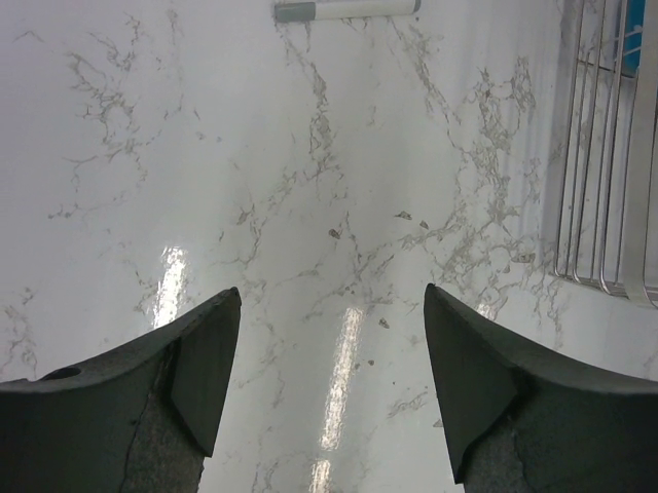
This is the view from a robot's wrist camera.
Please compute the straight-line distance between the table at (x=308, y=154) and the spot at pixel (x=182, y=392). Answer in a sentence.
They're about 0.250 m apart.
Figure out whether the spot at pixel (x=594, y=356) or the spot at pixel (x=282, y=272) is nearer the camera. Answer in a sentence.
The spot at pixel (x=282, y=272) is closer.
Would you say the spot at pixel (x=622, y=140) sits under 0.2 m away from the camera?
no
